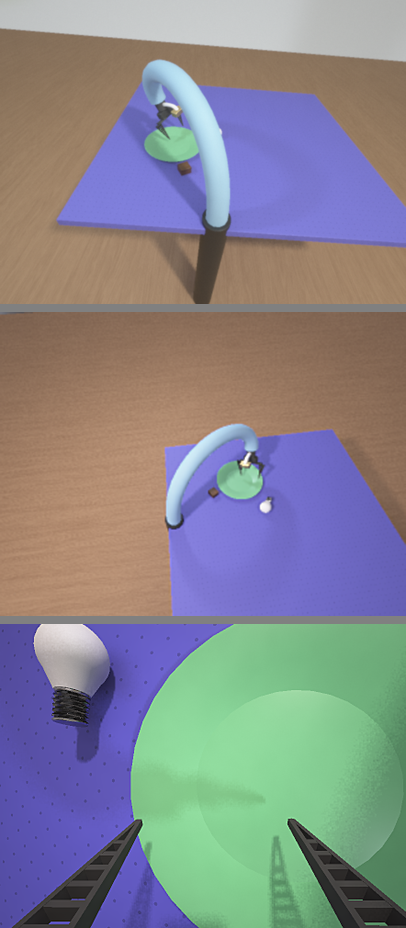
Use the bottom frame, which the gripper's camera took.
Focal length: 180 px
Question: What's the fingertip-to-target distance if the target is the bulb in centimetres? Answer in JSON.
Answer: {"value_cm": 15.8}

